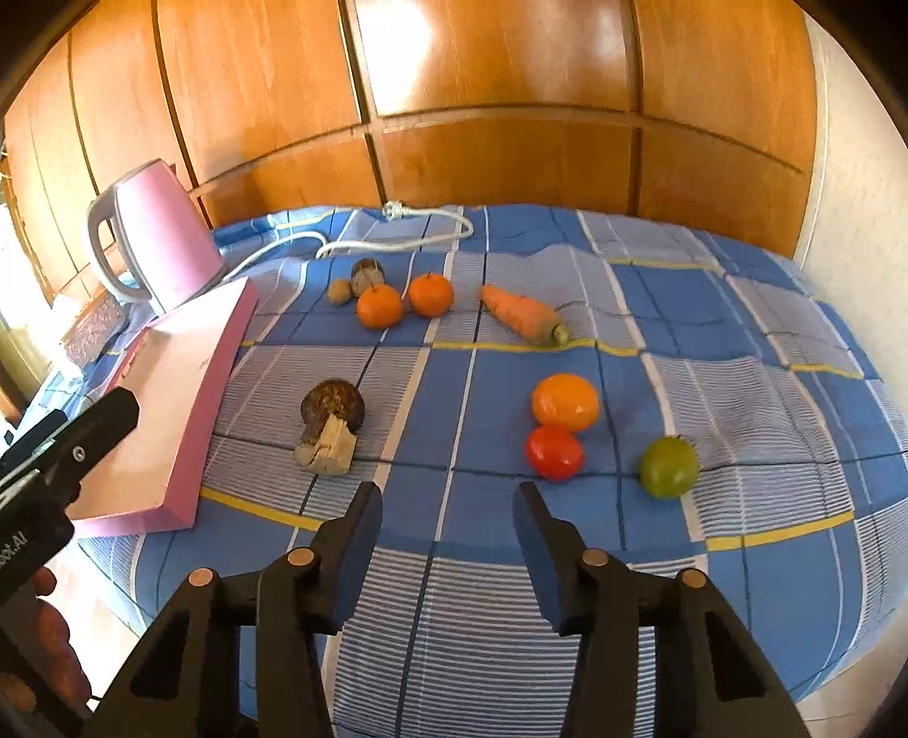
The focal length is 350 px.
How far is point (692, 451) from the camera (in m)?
0.144
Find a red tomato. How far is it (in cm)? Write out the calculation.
Position in the image: (556, 455)
Edge pixels: (536, 470), (572, 434)
Size in pixels = sqrt((572 - 536)^2 + (470 - 434)^2) = 51 px
Real size: about 2.6 cm
Distance = focal length * real size / size in pixels = 350 * 2.6 / 51 = 17.8 cm
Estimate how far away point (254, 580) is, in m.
0.068
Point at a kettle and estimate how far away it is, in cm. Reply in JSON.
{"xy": [165, 242], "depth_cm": 33.3}
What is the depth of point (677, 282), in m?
0.294
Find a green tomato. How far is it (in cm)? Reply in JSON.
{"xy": [669, 467], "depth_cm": 14.4}
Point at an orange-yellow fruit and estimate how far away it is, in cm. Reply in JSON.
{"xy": [566, 401], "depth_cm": 18.2}
